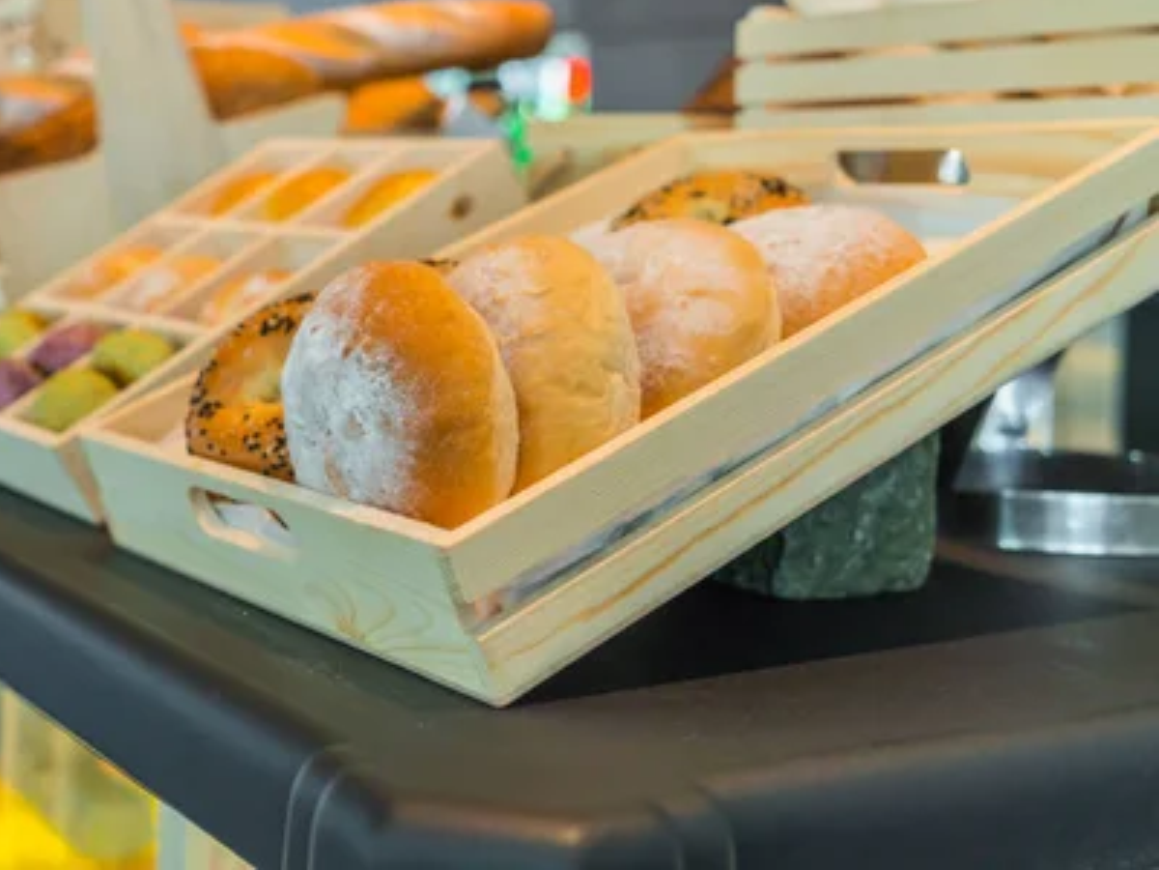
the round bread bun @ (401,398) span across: 0.3 ft
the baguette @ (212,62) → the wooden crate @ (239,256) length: 1.2 ft
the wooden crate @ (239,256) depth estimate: 4.8 ft
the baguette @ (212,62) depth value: 6.0 ft
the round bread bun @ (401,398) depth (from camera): 3.6 ft
